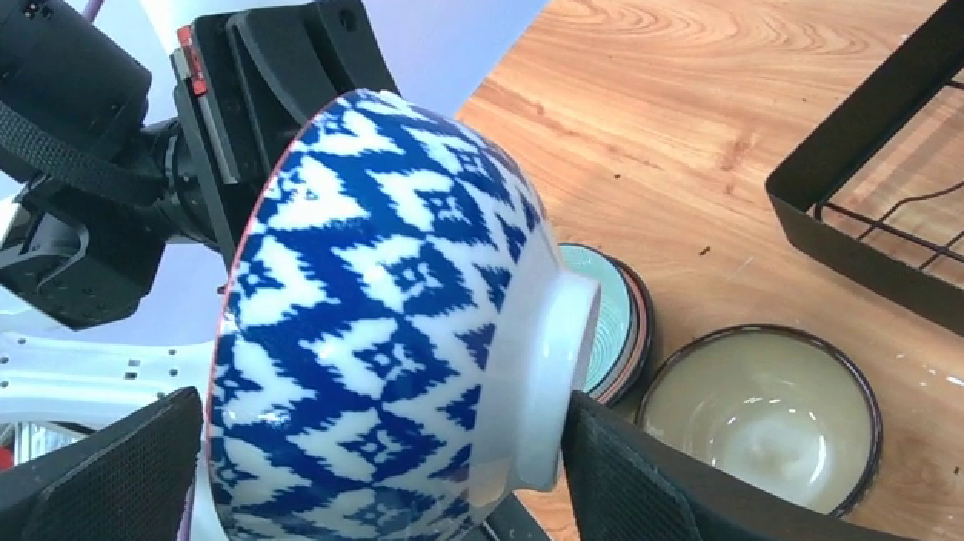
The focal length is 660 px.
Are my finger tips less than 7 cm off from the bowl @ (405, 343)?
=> yep
